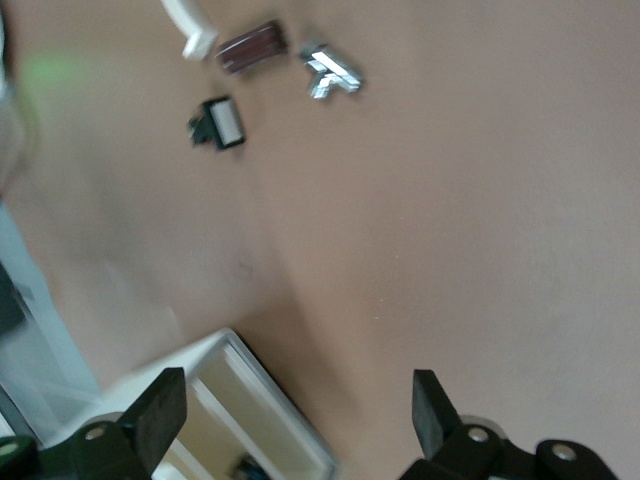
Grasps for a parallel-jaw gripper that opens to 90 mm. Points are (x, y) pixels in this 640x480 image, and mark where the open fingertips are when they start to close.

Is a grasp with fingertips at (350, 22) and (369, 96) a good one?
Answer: No

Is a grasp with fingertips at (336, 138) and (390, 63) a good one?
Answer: No

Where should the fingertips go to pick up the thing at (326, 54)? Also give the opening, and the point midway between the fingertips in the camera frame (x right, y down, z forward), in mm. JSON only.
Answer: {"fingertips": [[302, 83], [358, 51]], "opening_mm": 60, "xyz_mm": [5, -154, 338]}

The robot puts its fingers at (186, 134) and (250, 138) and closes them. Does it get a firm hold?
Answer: Yes

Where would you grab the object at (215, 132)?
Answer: [[202, 82], [230, 164]]

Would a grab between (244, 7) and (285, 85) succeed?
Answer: Yes

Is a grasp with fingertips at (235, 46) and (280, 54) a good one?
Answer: No

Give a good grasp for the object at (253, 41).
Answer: [[247, 21], [266, 77]]

